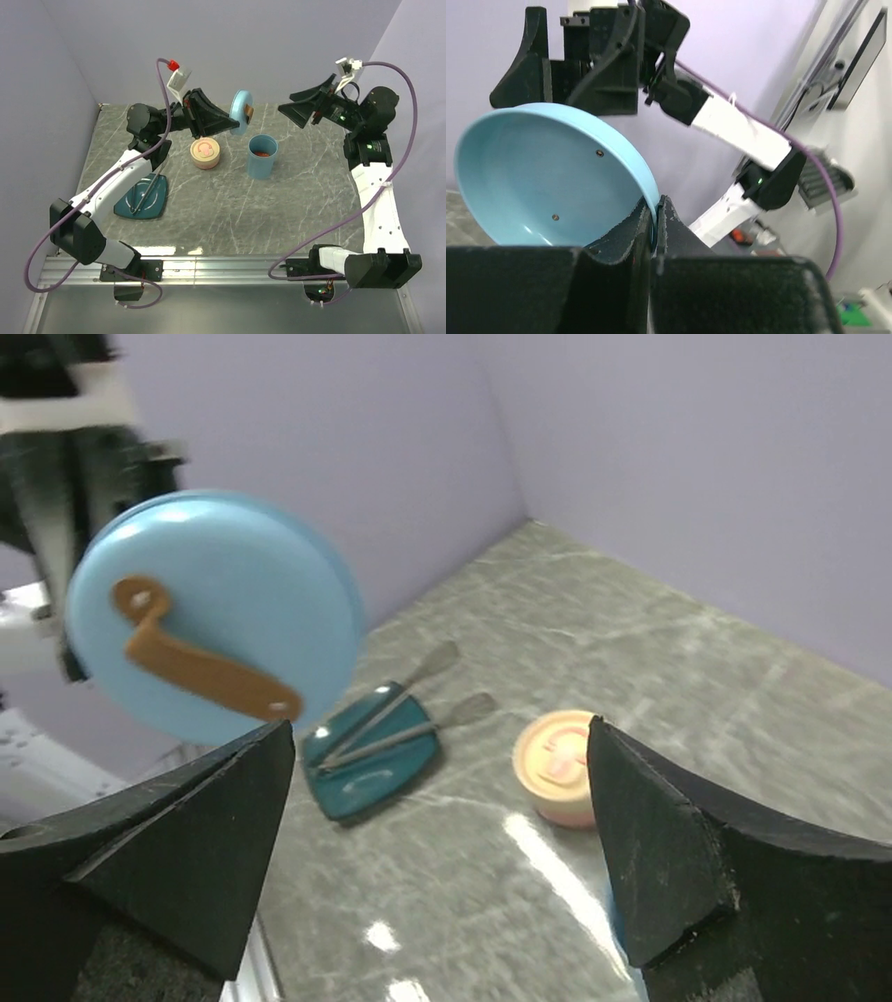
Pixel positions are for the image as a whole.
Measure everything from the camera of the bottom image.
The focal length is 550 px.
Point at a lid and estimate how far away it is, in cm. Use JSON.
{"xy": [210, 613], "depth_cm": 19.8}
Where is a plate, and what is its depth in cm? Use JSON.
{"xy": [374, 769], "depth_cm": 73.0}
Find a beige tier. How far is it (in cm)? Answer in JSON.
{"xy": [562, 769], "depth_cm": 57.6}
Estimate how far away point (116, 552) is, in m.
0.190
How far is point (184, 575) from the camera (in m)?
0.193
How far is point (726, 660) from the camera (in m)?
0.673
